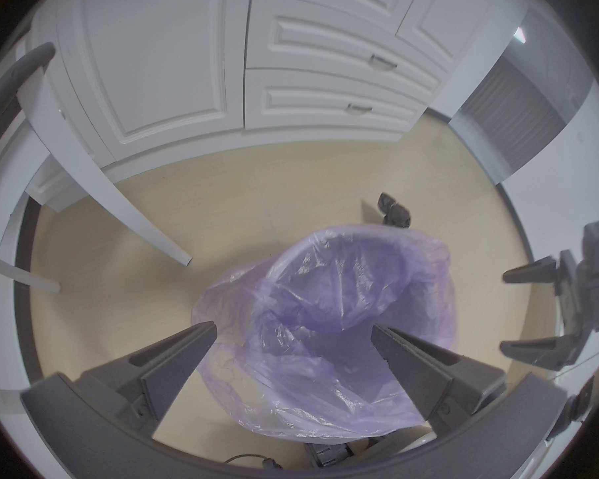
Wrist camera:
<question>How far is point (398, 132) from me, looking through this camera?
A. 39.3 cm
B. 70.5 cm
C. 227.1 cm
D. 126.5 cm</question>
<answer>B</answer>
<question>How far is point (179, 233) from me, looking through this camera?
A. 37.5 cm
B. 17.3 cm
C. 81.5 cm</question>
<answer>A</answer>
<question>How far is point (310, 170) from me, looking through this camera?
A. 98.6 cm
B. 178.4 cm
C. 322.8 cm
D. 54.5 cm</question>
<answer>D</answer>
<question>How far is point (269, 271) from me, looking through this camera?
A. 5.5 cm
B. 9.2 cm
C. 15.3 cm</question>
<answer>C</answer>
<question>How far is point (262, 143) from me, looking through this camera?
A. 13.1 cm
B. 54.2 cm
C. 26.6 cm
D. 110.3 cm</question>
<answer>B</answer>
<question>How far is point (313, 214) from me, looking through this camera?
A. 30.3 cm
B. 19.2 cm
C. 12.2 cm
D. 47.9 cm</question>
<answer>D</answer>
